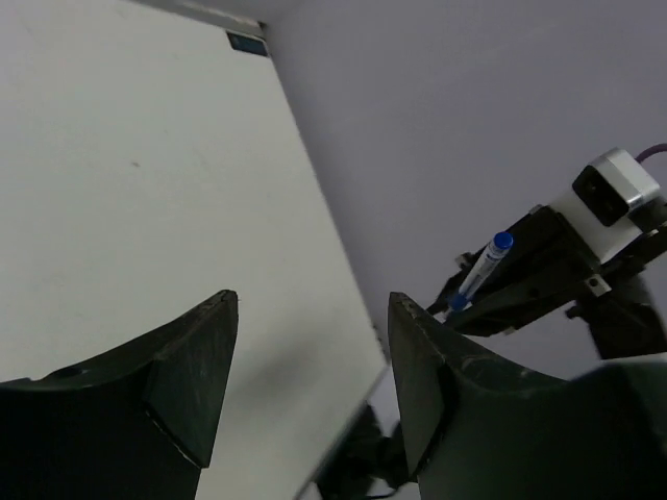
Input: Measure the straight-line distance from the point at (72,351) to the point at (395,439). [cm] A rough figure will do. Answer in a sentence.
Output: I get 48 cm.
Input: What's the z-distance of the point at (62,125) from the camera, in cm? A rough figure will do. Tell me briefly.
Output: 42 cm, roughly.
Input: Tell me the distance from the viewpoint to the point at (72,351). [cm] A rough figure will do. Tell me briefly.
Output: Somewhere near 38 cm.
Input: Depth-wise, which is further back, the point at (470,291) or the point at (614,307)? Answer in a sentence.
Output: The point at (614,307), it's more distant.
